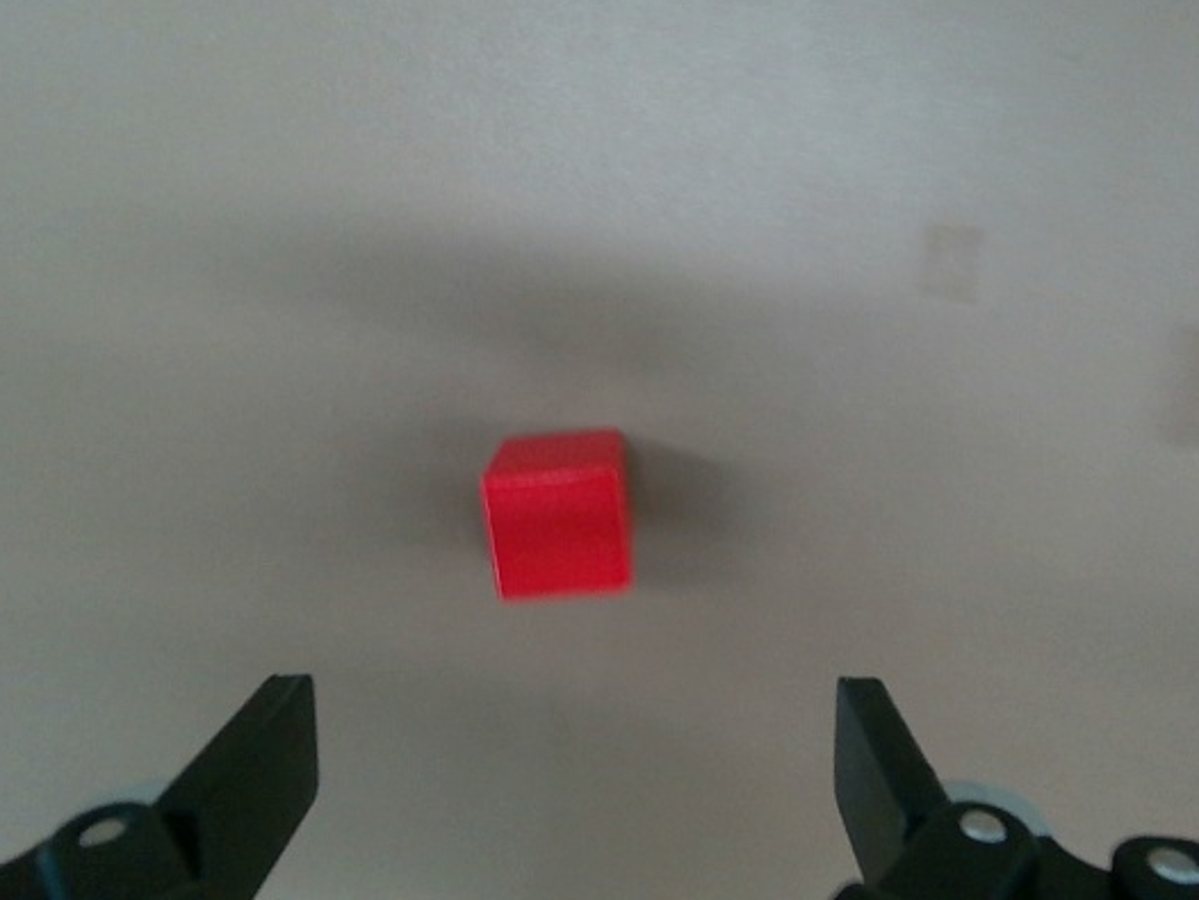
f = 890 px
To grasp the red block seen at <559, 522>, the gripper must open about forty-nine millimetres.
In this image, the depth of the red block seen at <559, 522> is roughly three hundred eight millimetres.
